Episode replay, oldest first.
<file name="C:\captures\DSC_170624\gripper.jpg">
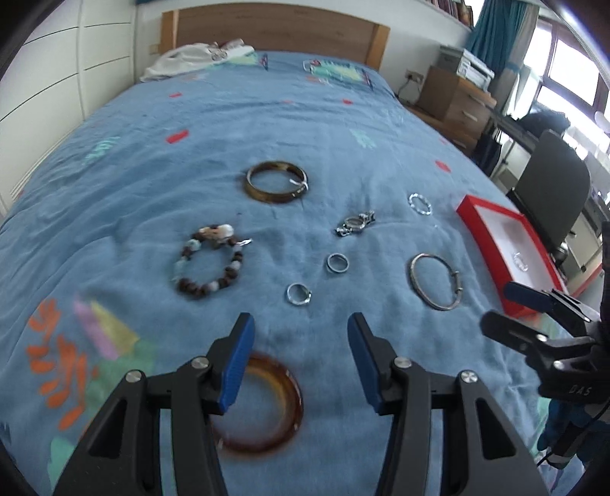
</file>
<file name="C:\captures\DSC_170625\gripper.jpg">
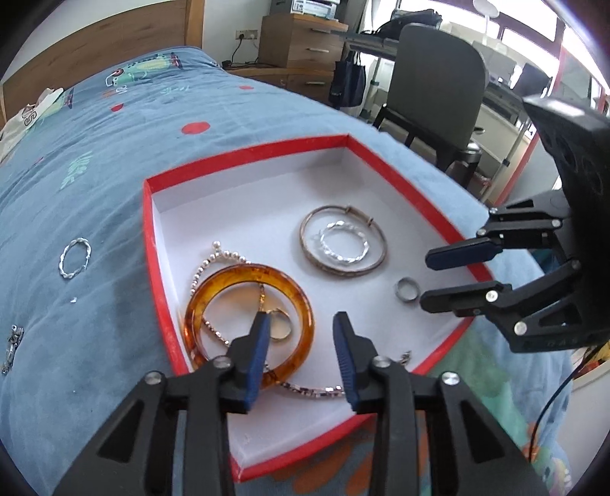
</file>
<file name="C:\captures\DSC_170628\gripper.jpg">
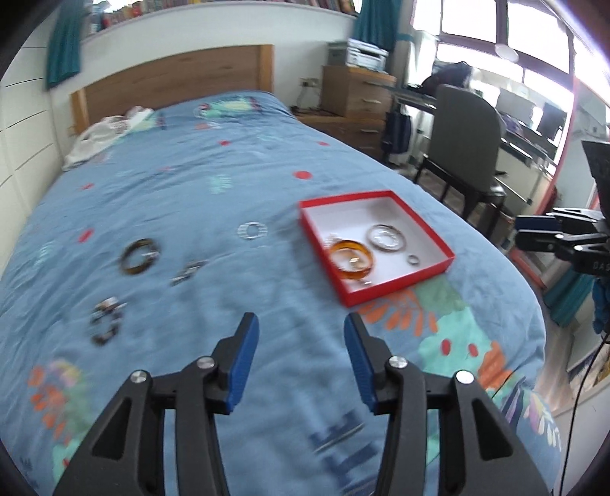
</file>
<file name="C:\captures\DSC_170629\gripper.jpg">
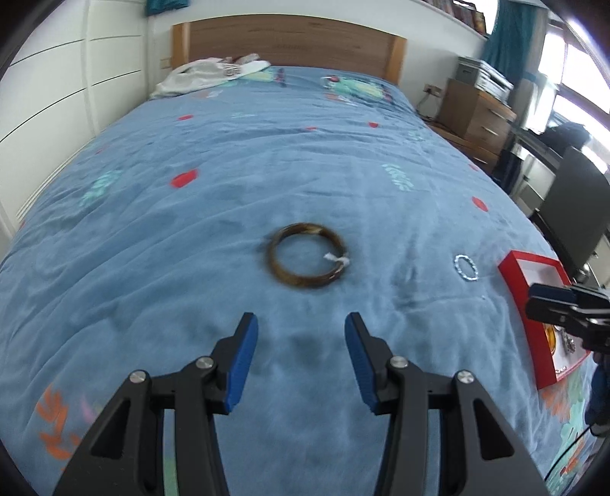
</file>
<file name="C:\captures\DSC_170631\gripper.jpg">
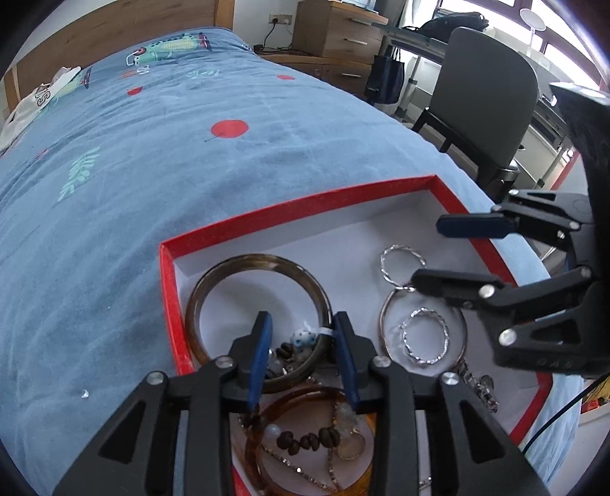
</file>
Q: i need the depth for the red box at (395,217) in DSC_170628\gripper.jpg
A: 44.2 cm
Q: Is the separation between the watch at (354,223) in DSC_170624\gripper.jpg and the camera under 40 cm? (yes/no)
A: Yes
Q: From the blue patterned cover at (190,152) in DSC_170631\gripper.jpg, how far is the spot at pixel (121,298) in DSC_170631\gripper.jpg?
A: 15.5 cm
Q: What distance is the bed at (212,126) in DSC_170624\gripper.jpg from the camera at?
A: 34.5 cm
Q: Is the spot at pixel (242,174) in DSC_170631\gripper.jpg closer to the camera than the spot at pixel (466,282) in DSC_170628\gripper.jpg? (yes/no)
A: Yes
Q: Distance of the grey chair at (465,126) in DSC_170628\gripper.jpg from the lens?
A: 73.2 cm
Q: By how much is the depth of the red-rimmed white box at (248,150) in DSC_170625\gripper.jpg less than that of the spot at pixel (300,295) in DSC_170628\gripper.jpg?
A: 11.6 cm
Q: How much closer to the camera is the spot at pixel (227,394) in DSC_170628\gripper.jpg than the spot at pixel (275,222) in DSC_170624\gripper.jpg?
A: 16.3 cm
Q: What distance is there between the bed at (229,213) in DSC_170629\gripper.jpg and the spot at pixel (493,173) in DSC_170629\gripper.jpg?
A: 182.7 cm
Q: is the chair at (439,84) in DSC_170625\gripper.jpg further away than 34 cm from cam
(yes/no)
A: Yes
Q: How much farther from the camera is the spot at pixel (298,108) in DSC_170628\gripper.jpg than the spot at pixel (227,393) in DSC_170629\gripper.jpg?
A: 155.5 cm
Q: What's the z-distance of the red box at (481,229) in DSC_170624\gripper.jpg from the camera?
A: 26.4 cm
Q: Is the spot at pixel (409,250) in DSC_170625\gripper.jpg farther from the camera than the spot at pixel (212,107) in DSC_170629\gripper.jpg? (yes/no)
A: No
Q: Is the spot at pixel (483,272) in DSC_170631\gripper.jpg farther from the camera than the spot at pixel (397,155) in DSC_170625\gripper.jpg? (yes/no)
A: No
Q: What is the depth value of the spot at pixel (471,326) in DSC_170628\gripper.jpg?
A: 26.6 cm
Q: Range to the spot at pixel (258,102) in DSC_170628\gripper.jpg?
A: 115.3 cm
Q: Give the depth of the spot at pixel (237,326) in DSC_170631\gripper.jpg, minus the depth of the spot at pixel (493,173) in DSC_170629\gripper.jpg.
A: -106.8 cm
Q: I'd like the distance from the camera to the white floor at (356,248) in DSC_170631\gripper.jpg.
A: 15.8 cm
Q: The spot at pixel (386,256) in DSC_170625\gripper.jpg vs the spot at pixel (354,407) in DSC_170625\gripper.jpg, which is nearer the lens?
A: The spot at pixel (354,407) in DSC_170625\gripper.jpg
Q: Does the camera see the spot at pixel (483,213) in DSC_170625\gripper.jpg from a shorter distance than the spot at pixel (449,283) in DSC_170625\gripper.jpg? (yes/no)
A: No
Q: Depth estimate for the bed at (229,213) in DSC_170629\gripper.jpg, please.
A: 24.3 cm
